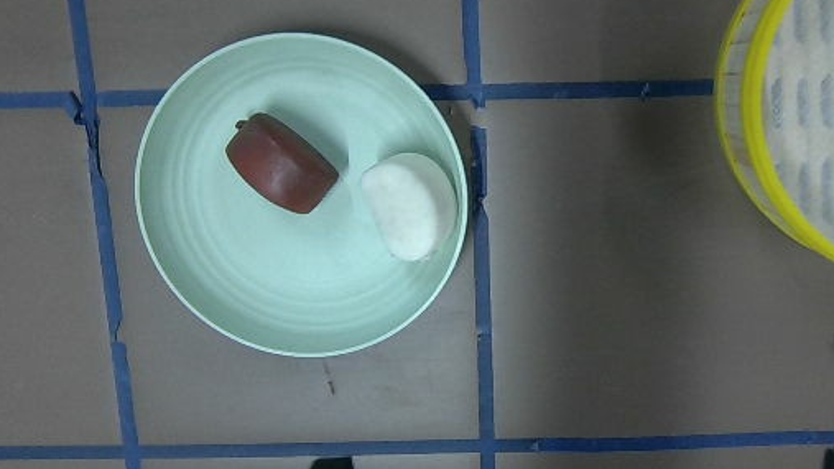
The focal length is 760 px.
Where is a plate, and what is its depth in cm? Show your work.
Pixel: (287, 282)
Opposite edges: (183, 76), (420, 313)
Size in the image = √((420 - 183)² + (313 - 76)²) = 335 px
Physical size ≈ 19.7 cm
Distance = focal length · physical size / size in the image = 760 · 19.7 / 335 = 44.7 cm
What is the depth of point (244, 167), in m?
0.44
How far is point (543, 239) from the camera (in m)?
0.49
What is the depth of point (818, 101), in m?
0.45
